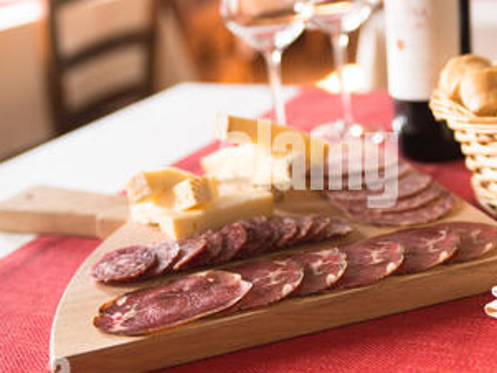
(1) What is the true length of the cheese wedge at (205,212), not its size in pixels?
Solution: 3.5 inches.
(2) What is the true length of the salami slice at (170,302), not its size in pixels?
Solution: 3.4 inches.
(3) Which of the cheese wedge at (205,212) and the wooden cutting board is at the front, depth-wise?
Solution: The closer one is the wooden cutting board.
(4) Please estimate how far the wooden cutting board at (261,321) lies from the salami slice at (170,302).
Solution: roughly 2.0 inches
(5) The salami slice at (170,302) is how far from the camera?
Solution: I'd say 24.9 inches.
